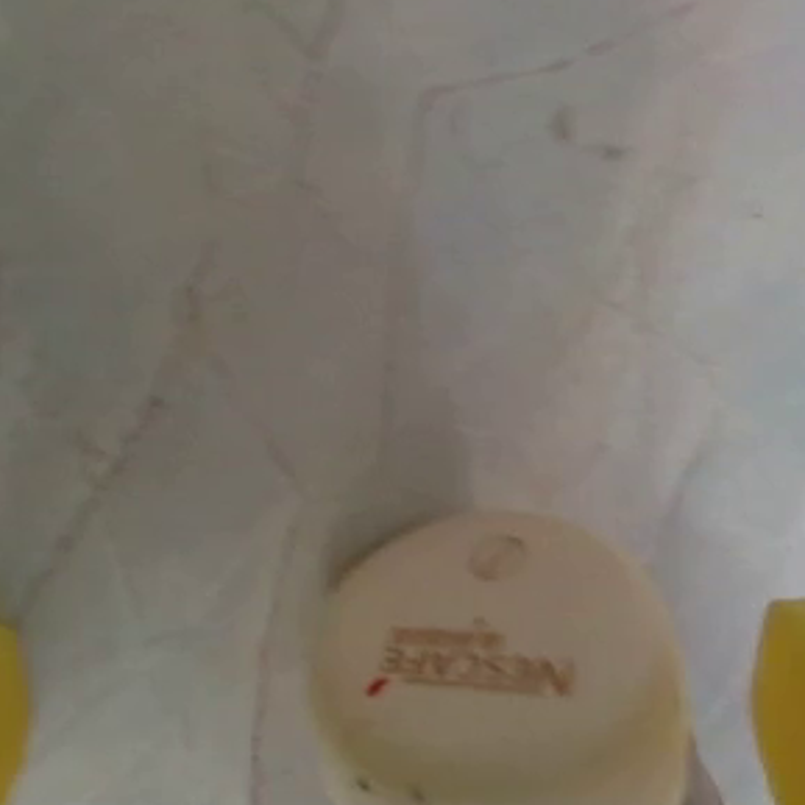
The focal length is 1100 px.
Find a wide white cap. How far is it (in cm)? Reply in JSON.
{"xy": [499, 700], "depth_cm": 8.0}
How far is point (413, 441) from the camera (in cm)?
9.9
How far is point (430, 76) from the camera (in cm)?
8.3
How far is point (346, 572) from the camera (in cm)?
10.2
